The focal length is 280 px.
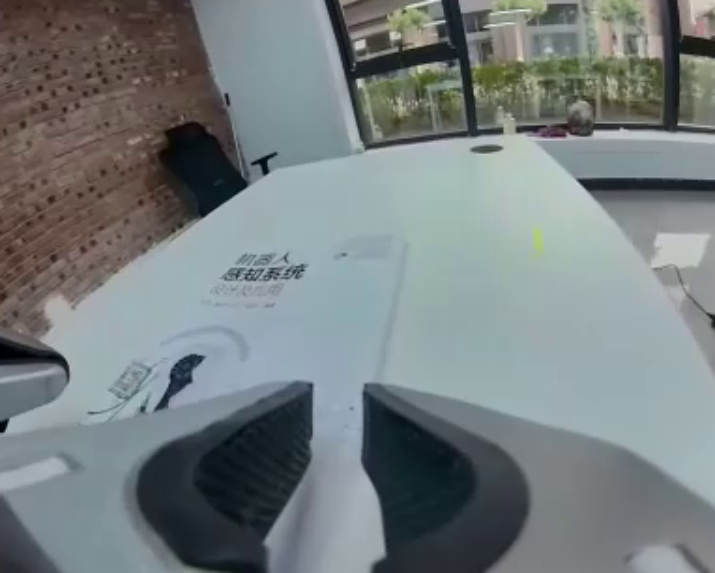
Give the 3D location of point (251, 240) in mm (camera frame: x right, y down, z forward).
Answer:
(-135, -57, 342)

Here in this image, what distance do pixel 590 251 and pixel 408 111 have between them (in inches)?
90.38

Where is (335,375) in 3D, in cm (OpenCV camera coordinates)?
(-1.2, 5.0, 15.6)

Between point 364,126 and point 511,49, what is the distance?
131.2 centimetres

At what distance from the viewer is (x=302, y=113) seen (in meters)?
2.004

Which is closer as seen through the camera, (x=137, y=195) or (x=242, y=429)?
(x=242, y=429)

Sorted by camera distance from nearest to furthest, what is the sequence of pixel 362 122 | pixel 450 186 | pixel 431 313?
1. pixel 431 313
2. pixel 450 186
3. pixel 362 122

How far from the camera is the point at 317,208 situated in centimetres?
37.5

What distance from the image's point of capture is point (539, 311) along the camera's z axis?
0.164 metres

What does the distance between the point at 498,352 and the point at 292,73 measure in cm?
243.6

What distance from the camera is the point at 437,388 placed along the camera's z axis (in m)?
0.143

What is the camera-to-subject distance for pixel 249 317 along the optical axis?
212 millimetres

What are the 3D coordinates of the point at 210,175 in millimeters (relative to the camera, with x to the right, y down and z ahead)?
(-1030, -765, 1722)

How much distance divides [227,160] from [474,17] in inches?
83.88

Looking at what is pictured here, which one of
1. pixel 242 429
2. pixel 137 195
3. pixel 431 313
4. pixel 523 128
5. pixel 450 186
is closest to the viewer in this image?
pixel 242 429

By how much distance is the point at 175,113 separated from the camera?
1.667 metres

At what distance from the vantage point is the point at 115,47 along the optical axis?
1093mm

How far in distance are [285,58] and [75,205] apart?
1.831 metres

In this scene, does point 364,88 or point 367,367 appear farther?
point 364,88

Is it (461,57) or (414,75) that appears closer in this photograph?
(461,57)

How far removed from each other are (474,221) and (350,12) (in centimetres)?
242.0

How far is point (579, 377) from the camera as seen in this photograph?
12.6cm

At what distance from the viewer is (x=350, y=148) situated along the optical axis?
210.6cm
